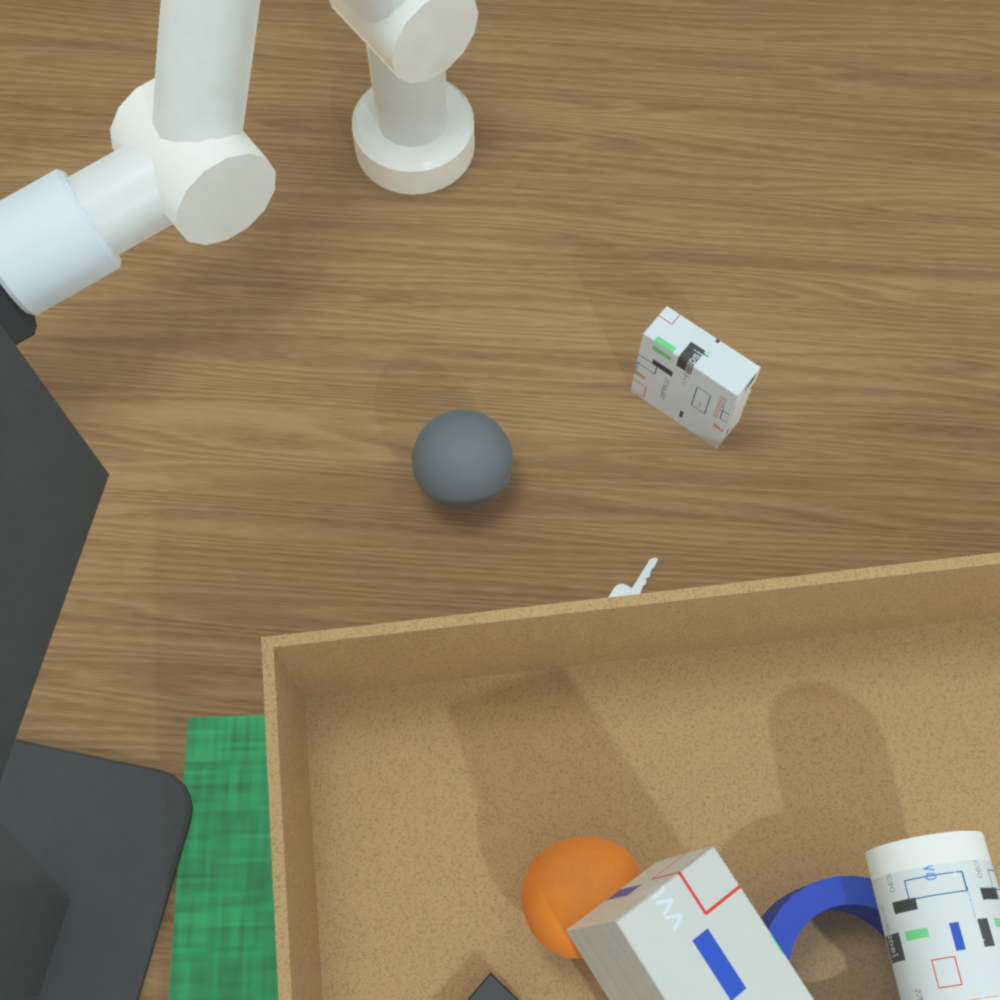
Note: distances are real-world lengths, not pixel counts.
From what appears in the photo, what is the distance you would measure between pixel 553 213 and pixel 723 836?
465 mm

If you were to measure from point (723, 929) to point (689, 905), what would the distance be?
0.068 ft

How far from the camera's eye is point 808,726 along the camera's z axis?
77.2cm

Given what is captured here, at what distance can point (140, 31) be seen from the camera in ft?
3.24

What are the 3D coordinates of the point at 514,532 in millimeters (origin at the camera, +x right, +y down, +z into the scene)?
(10, 22, 825)

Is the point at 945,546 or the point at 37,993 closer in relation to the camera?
the point at 37,993

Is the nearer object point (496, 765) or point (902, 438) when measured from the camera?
point (496, 765)

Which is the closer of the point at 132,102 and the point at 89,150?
the point at 132,102

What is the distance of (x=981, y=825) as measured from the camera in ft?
2.46

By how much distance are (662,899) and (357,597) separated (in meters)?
0.30

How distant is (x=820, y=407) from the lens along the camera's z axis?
861mm

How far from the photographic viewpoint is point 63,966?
710 millimetres

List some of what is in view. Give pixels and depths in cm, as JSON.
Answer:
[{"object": "box", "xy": [693, 377], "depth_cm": 79.3}]

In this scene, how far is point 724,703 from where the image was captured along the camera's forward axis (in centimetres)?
77.7

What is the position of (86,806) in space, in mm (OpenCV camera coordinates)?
(-250, 186, 745)

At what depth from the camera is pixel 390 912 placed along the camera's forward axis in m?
0.73

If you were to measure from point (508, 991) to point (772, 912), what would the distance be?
157 mm

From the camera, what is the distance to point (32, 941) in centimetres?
67.9
